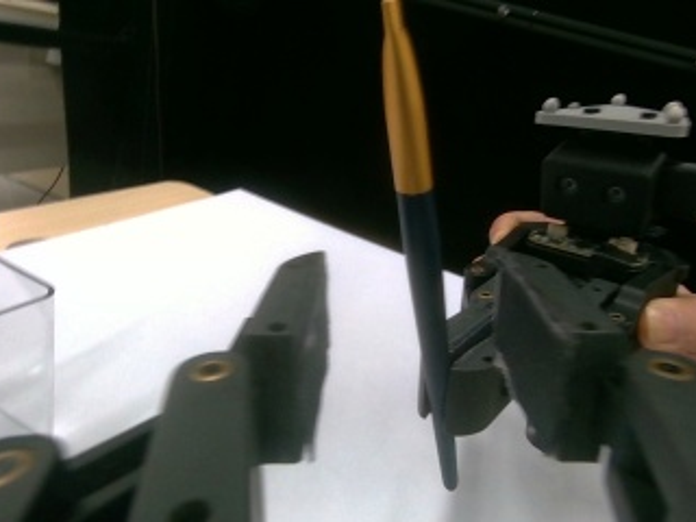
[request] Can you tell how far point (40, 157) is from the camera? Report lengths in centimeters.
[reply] 161.7 cm
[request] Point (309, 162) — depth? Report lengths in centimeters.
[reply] 133.0 cm
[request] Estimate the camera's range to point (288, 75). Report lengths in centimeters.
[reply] 128.3 cm
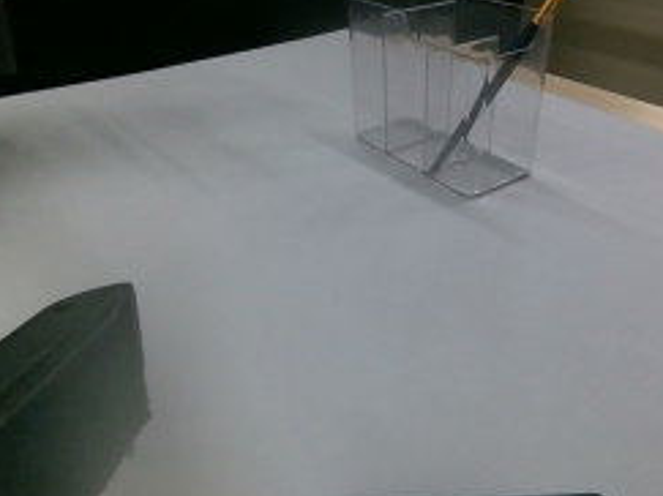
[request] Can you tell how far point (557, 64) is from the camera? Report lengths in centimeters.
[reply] 154.7 cm
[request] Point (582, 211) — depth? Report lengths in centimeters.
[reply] 34.2 cm
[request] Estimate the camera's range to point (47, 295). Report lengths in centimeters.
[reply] 30.9 cm
